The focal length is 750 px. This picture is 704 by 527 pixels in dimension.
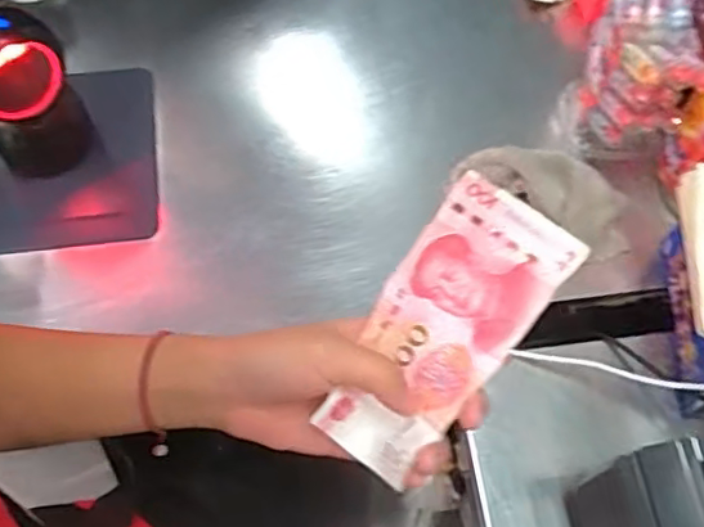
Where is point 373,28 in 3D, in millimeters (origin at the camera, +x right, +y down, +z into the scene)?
(24, -256, 823)

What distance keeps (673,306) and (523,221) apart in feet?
1.186

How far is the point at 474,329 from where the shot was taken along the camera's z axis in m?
0.384

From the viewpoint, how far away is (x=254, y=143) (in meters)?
0.762

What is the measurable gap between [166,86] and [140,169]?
0.120 m

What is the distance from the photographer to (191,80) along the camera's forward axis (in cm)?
79.8

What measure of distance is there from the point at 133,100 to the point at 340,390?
1.630 feet

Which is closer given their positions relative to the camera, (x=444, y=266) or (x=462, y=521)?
(x=444, y=266)

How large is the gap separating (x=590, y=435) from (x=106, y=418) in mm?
440

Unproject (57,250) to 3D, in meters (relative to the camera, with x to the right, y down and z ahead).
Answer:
(-0.268, -0.012, 0.676)

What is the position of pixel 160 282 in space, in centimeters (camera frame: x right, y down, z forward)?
(-17.9, 1.8, 69.6)

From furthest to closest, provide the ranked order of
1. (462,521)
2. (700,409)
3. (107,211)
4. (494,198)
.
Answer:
(462,521) → (107,211) → (700,409) → (494,198)

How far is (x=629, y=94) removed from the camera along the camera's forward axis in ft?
2.203

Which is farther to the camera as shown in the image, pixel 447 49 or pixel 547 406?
pixel 447 49

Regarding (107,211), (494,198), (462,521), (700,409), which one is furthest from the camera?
(462,521)

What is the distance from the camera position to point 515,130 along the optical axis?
782 millimetres

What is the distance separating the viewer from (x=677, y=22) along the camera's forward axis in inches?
27.01

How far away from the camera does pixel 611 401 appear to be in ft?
2.157

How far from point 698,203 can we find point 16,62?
1.841ft

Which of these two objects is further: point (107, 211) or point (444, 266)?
point (107, 211)

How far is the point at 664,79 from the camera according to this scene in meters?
0.624

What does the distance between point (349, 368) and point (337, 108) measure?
0.484 metres

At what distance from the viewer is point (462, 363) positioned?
376 mm
